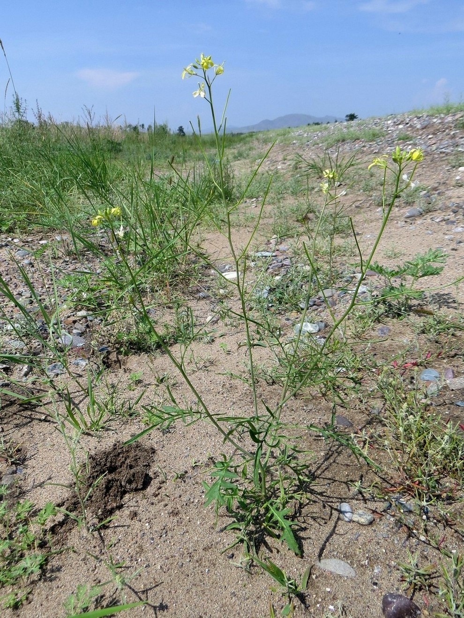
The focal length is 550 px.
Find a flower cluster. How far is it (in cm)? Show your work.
Location: (398, 158)
Edge pixels: (367, 167), (422, 152)
Span in pixels = √((422 - 367)² + (167 - 152)²) = 57 px
Actual span ≈ 5.3 cm
Depth = focal length × actual span / span in pixels = 550 × 5.3 / 57 = 51.1 cm
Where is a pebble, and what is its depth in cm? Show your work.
Location: (336, 567)
Edge pixels: (316, 562), (355, 573)
Span in pixels = √((355 - 316)² + (573 - 562)²) = 41 px
Actual span ≈ 4.3 cm
Depth = focal length × actual span / span in pixels = 550 × 4.3 / 41 = 57.7 cm
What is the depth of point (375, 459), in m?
0.69
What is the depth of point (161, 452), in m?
0.72
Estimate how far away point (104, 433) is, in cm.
76.1
